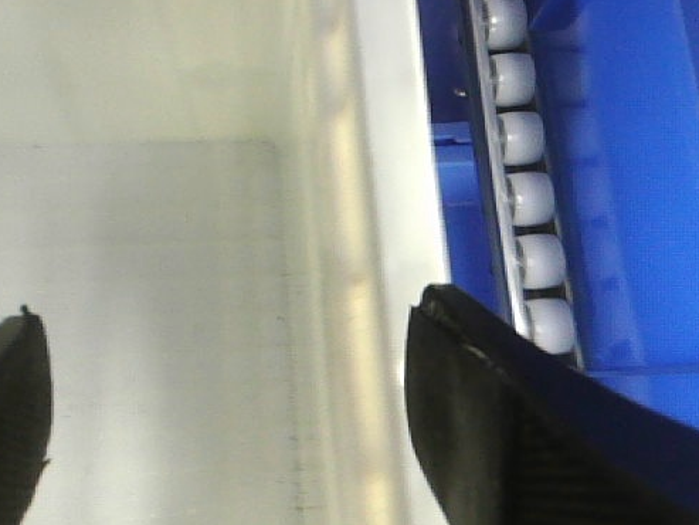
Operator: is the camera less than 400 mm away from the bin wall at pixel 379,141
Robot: yes
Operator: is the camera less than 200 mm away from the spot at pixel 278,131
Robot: no
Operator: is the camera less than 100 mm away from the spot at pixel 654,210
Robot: no
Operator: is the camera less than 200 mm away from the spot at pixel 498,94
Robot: no
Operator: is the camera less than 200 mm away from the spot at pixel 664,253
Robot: no
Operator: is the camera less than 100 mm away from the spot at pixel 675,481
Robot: yes
